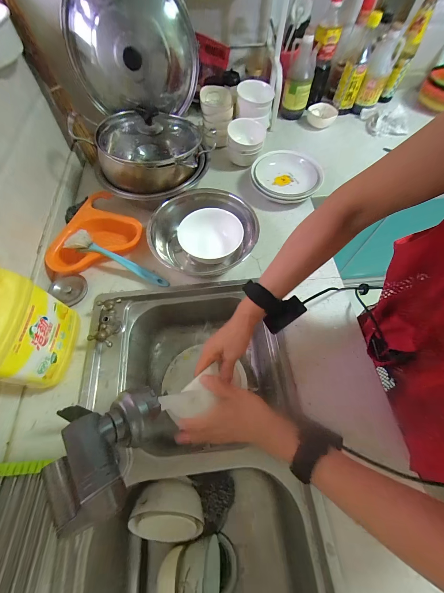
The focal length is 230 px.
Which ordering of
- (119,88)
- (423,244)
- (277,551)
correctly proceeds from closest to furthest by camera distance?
(423,244) → (277,551) → (119,88)

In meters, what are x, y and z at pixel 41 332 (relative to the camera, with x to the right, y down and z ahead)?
(-0.294, 0.058, 0.378)

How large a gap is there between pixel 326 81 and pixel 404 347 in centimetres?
97.2

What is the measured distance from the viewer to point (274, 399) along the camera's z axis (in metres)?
0.409

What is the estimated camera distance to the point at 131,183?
0.561 m

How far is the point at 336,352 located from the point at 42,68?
94.6 cm

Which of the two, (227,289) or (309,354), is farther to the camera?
(227,289)

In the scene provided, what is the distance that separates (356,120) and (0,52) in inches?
40.80

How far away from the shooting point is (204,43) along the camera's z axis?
0.735m

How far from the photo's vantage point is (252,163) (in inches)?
27.92

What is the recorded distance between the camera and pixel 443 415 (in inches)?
12.65

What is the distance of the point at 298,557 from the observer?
1.489ft

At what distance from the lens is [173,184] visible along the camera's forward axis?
1.905 feet

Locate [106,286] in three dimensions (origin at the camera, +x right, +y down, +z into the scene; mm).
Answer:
(-272, -24, 547)

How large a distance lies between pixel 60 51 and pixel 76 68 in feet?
0.124

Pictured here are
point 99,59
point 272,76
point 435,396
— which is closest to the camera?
point 435,396

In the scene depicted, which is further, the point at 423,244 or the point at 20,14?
the point at 20,14

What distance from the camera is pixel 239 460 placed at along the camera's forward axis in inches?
15.91

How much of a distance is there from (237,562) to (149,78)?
3.684ft

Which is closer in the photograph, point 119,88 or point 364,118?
point 119,88

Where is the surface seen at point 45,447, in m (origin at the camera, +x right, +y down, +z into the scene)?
(-0.304, 0.259, 0.399)

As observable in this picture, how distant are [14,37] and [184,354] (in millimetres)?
782

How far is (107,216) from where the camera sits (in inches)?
23.05
